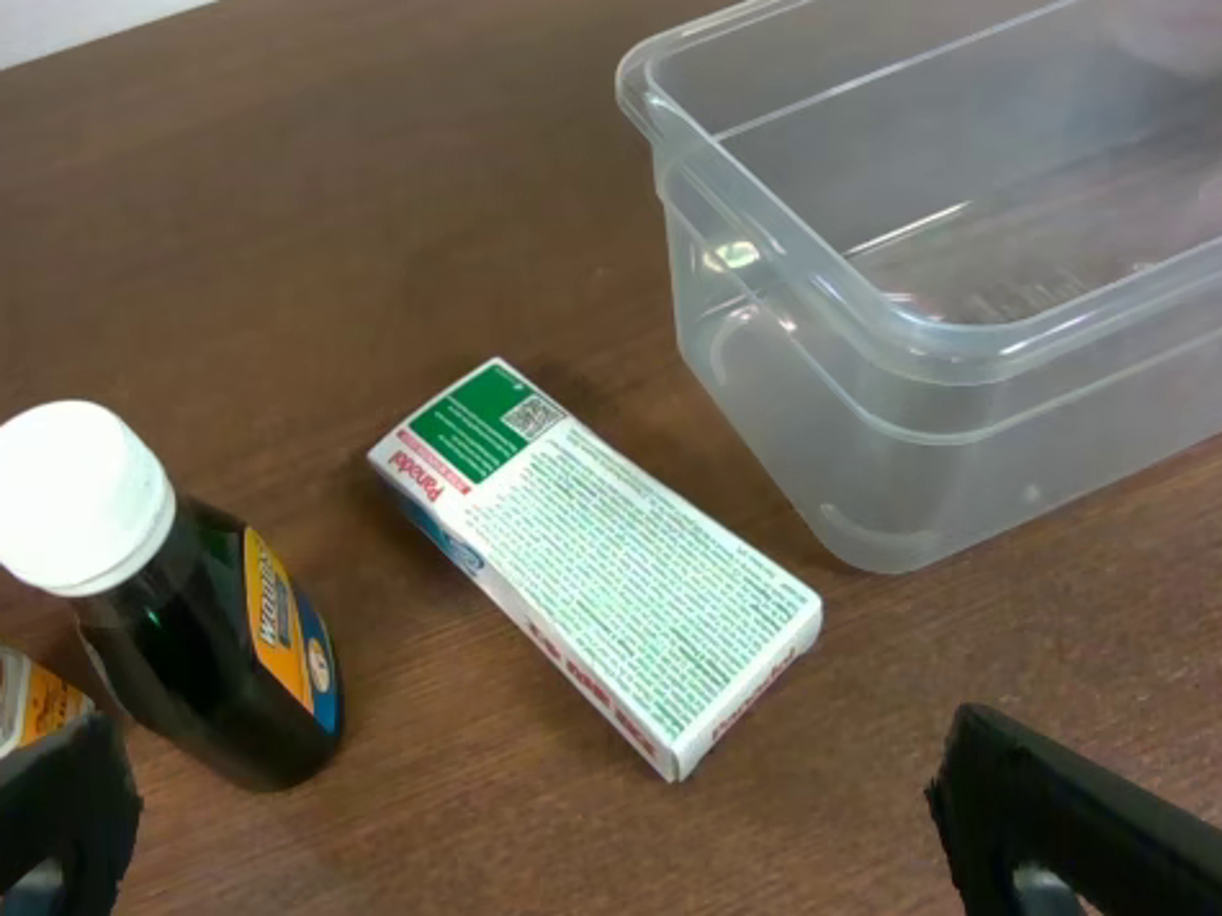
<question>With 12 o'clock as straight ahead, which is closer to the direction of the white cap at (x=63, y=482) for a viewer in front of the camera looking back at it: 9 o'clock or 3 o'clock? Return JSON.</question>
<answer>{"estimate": "3 o'clock"}</answer>
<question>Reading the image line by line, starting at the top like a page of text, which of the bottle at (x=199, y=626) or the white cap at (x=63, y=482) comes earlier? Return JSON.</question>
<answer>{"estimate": "the white cap"}</answer>
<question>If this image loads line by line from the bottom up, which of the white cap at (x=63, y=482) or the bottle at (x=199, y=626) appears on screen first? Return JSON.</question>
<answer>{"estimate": "the bottle"}</answer>
